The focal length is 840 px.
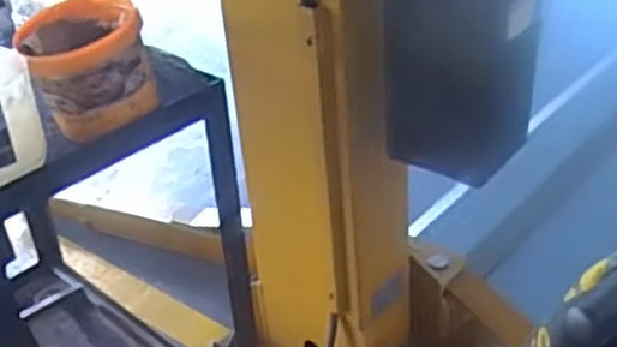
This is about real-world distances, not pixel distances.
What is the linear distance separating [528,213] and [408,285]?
2.172ft

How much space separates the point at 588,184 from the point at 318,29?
125.0 centimetres

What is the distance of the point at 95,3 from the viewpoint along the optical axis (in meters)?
1.320

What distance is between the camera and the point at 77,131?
48.85 inches

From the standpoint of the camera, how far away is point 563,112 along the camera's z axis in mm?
2745

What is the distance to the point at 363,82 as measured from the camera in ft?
4.754

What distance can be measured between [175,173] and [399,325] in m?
1.303

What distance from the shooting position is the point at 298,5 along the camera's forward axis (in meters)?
1.425

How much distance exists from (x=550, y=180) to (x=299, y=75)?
1111 millimetres

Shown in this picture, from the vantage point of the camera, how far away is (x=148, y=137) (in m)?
1.336

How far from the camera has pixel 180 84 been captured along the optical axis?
139.2 cm

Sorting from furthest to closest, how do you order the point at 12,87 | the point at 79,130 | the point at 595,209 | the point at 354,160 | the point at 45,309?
the point at 595,209, the point at 45,309, the point at 354,160, the point at 79,130, the point at 12,87

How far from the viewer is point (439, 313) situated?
1.881 m

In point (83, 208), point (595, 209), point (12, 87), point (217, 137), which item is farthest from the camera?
point (83, 208)

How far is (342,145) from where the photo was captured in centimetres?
152.8

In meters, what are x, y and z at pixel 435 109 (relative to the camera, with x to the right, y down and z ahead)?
(0.205, -0.103, 1.389)

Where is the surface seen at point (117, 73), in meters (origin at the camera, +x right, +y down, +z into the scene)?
(-0.283, -0.148, 1.241)

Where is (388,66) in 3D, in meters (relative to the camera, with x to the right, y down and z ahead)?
(0.131, -0.176, 1.413)

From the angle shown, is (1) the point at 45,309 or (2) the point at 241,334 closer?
(2) the point at 241,334

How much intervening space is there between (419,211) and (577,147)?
0.492 meters

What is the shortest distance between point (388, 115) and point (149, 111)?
1.332 feet

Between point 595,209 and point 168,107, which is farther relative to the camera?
point 595,209

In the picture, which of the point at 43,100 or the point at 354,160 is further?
the point at 354,160
